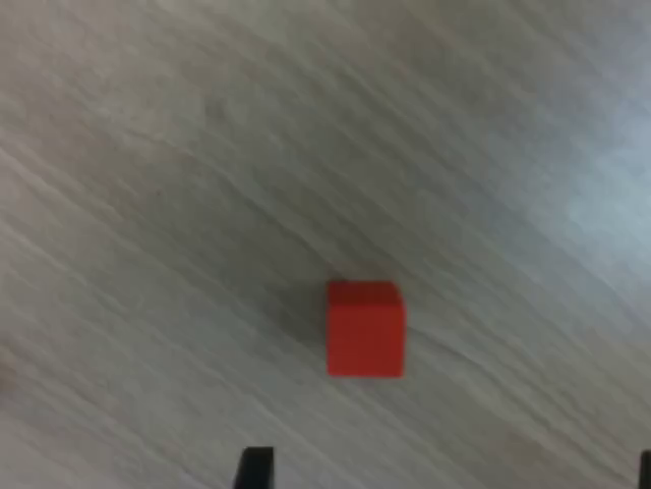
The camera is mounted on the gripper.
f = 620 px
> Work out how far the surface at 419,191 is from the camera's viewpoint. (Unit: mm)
217 millimeters
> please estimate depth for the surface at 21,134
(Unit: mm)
208 millimeters
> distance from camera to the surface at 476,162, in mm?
216 millimeters
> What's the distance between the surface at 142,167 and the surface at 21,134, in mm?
40 millimeters
